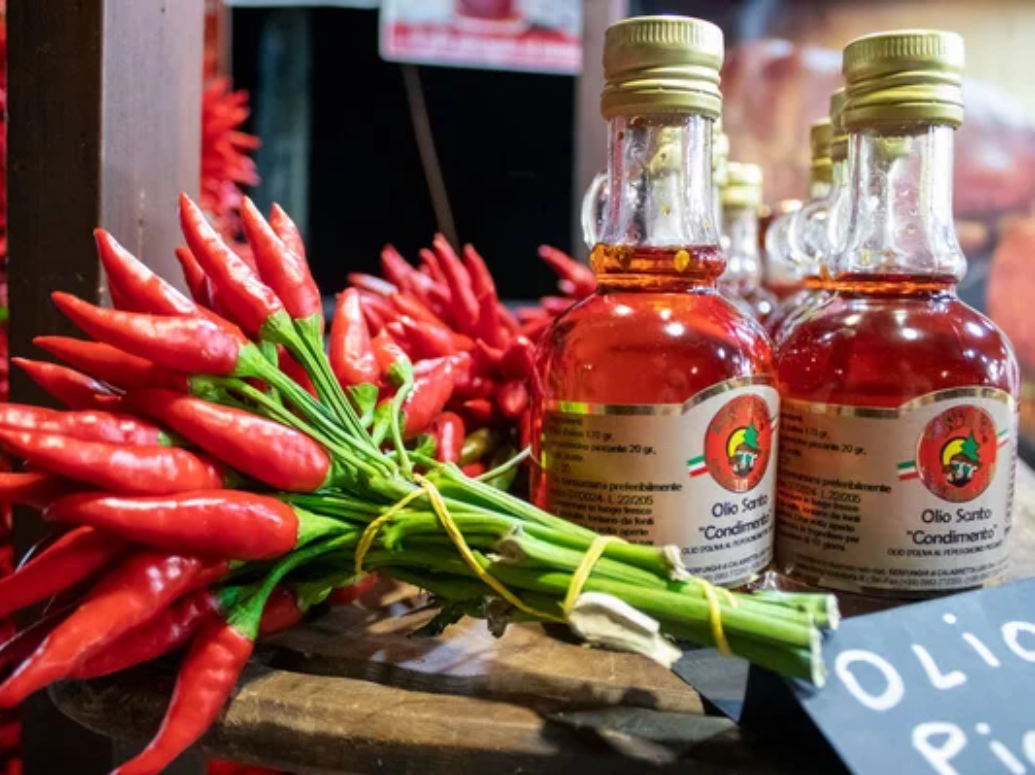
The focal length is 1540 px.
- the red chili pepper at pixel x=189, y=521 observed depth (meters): 0.371
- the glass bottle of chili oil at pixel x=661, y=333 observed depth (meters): 0.416
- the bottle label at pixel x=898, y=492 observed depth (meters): 0.415
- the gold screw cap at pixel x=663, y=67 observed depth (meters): 0.396
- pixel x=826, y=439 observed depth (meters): 0.422
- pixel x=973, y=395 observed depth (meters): 0.416
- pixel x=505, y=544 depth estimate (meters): 0.375
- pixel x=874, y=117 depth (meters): 0.410
